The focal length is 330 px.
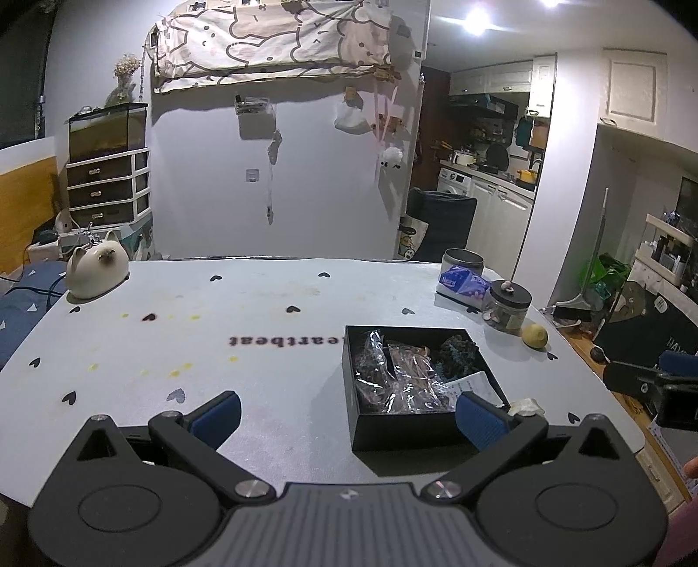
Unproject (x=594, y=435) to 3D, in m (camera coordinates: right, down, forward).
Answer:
(0.072, 0.035, 0.070)

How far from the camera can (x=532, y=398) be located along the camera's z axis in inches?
17.84

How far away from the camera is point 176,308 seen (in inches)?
23.11

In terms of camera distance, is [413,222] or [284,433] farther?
[413,222]

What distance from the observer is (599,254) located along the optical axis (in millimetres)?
1508

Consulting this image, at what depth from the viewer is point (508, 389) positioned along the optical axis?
19.07 inches

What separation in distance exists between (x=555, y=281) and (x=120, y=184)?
89.40 inches

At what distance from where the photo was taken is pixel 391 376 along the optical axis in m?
0.413

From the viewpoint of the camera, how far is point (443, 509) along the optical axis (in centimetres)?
5.2

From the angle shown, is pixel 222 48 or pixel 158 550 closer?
pixel 158 550

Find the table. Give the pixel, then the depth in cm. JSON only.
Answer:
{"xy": [261, 313], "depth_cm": 60.6}

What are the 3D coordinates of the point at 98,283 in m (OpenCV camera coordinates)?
(-0.562, -0.074, 0.574)

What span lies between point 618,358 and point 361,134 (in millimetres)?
1698

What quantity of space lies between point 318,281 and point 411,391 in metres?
0.412

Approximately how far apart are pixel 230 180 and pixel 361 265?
79.1cm

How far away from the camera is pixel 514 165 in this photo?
2.547m

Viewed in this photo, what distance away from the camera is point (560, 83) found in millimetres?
1315

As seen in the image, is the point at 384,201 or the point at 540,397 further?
the point at 384,201
